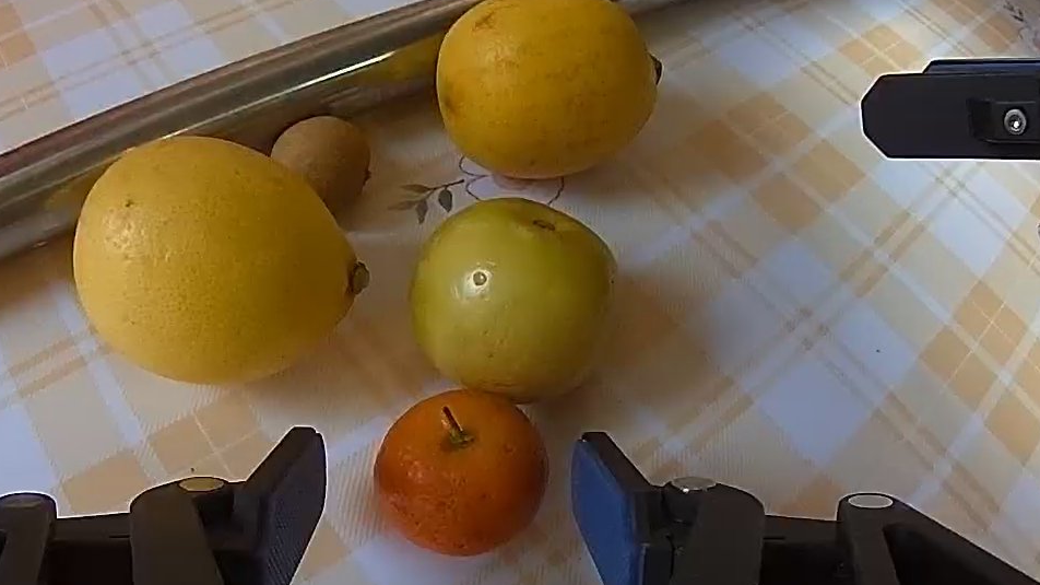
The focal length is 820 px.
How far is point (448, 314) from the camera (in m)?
0.173
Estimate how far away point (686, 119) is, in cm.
26.9
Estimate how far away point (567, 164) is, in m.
0.224
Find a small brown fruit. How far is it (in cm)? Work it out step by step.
Position in the image: (322, 149)
Edge pixels: (295, 123), (363, 186)
Span in pixels = √((363 − 295)² + (186 − 123)²) = 93 px
Real span ≈ 2.5 cm
Depth = focal length × real span / span in pixels = 820 × 2.5 / 93 = 22.0 cm
